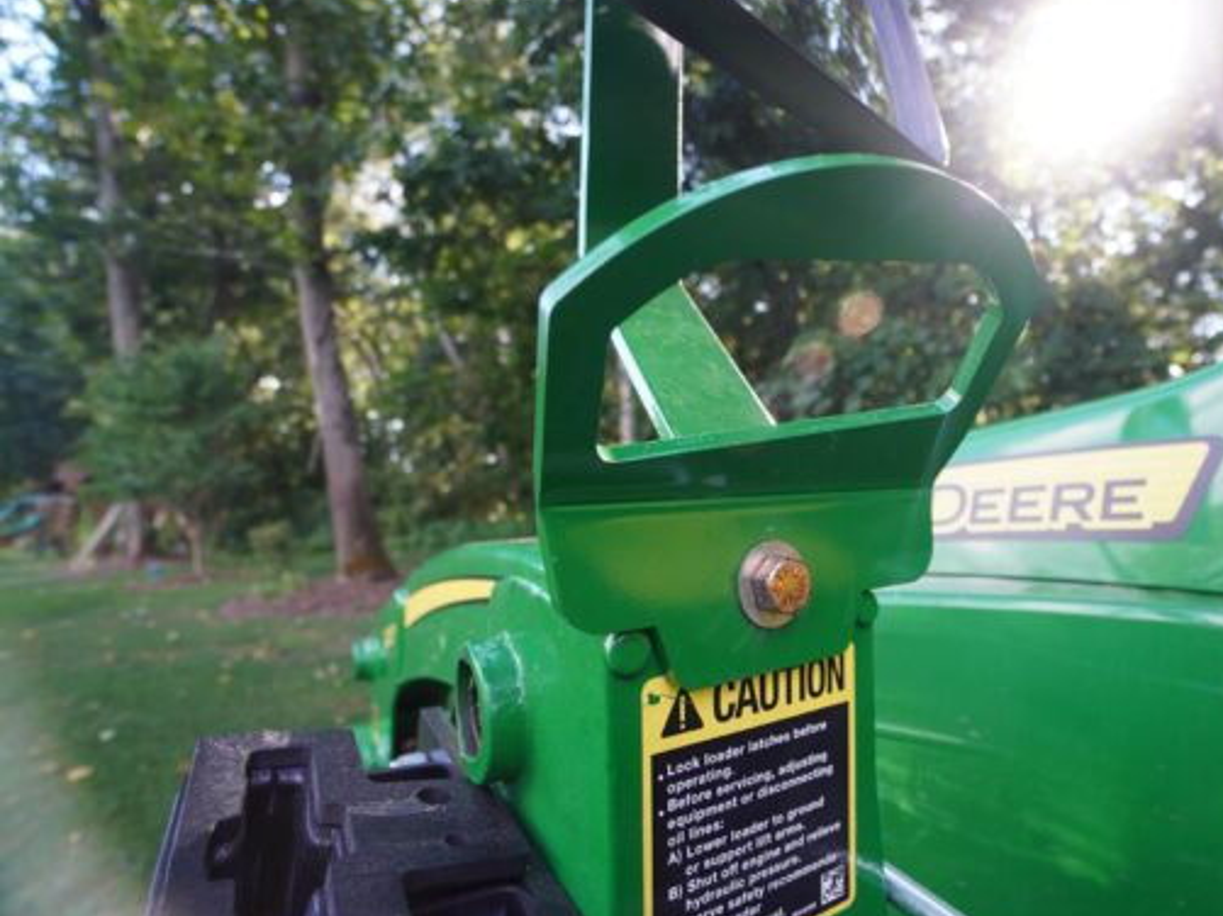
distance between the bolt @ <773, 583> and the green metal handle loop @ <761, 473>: 3.8 cm
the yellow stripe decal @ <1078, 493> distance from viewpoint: 62.2 cm
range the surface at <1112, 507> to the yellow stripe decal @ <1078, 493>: 2.7 cm
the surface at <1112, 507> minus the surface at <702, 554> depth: 24.3 cm
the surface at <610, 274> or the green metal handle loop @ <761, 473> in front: the surface at <610, 274>
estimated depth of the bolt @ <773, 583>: 36.5 cm
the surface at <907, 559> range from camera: 41.6 cm
